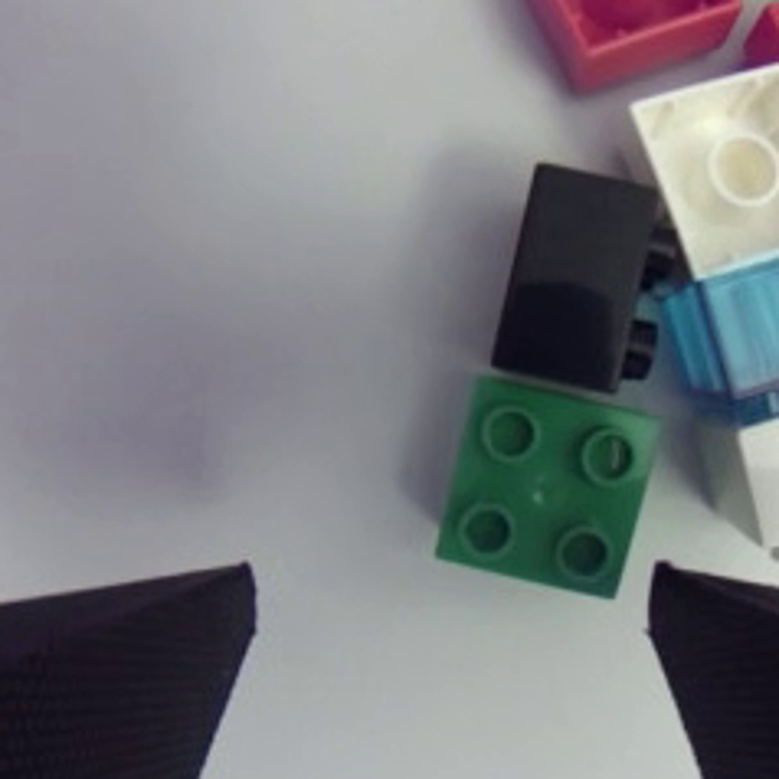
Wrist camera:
Operator: Measuring in pixels up from the bottom edge of the photo, is the green brick at (551, 482) at a greater height than the black brick at (584, 279)?
Robot: No
Operator: If a scanner read this picture from top to bottom, which of the black brick at (584, 279) or the green brick at (551, 482) would get scanned first?
Robot: The black brick
Operator: Hooking the green brick at (551, 482) and towing it rightward across the picture would take it which way, away from the centre or toward the centre?
Robot: Away from the centre
